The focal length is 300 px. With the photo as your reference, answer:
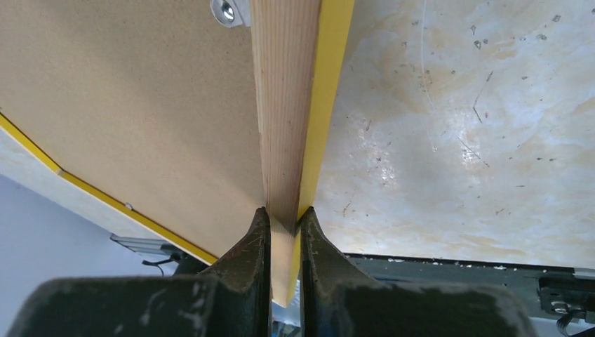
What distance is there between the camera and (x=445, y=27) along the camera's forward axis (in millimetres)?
122

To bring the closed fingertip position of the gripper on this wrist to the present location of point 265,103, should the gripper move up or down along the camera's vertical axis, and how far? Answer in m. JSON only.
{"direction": "up", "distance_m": 0.043}

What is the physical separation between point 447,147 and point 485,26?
0.239 ft

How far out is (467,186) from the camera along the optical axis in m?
0.196

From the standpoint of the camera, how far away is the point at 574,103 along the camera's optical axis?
0.132m

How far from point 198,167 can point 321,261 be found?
0.157 metres

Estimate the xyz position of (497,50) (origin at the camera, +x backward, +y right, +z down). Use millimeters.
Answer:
(-124, 82, -49)

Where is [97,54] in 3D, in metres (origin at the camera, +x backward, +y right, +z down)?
(-0.168, -0.112, -0.065)

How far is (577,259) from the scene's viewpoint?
22.7cm

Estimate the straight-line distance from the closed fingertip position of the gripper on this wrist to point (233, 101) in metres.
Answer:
0.062

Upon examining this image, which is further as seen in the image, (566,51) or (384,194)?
(384,194)

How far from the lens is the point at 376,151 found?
0.644ft

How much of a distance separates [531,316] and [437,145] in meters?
0.285

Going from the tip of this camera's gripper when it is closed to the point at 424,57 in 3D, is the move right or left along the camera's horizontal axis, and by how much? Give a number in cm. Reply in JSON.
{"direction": "right", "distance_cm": 6.1}

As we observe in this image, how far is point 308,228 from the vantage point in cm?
11.2

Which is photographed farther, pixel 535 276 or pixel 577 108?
pixel 535 276

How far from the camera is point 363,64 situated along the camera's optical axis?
14.7cm

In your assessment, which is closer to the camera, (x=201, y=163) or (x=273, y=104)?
(x=273, y=104)

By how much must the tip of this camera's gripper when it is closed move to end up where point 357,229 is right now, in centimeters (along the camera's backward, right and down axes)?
(-14.7, 6.2, 3.7)

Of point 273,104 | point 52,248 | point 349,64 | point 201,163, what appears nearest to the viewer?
point 273,104

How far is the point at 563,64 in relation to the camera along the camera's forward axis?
4.74 inches

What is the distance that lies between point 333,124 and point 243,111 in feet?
0.199

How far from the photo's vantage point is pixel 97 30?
0.154m

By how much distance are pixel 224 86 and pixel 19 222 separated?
2.300 ft

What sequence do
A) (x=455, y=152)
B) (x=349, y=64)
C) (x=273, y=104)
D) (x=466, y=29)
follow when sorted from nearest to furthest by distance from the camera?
(x=273, y=104)
(x=466, y=29)
(x=349, y=64)
(x=455, y=152)

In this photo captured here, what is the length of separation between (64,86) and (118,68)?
74mm

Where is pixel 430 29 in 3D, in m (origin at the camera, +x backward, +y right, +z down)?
(-0.125, 0.055, -0.058)
